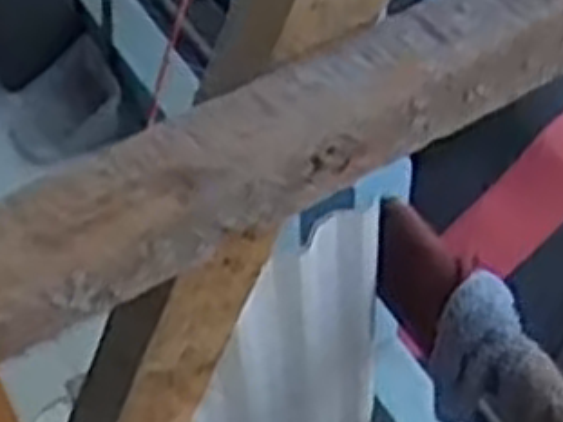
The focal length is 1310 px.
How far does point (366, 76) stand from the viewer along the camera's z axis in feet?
1.80

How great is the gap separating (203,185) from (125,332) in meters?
0.14

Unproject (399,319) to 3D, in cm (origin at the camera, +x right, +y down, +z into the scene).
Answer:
(26.8, 24.7, 296.0)

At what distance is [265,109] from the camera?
0.54 m

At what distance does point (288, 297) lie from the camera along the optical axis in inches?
106.77

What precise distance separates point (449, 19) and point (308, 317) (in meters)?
2.25

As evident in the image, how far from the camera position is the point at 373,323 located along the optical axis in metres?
2.94

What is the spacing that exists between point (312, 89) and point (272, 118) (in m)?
0.02

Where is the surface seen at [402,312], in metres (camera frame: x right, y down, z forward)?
(0.274, 0.229, 2.937)

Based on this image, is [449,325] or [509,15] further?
[449,325]

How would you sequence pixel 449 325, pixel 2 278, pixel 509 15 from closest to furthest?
pixel 2 278 → pixel 509 15 → pixel 449 325

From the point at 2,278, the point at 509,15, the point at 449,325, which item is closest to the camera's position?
the point at 2,278

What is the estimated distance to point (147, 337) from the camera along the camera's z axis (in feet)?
2.10

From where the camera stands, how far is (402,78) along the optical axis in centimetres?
54.6

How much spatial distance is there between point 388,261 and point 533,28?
227.1cm

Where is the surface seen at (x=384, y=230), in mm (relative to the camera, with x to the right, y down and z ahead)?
(211, 40, 2662)

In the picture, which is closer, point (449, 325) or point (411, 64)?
point (411, 64)

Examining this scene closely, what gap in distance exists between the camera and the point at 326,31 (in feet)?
1.79

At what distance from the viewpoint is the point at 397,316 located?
9.670ft

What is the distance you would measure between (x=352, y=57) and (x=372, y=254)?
2218 mm

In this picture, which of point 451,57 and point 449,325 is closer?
point 451,57

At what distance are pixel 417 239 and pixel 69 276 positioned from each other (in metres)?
2.20

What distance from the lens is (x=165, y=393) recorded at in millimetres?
685
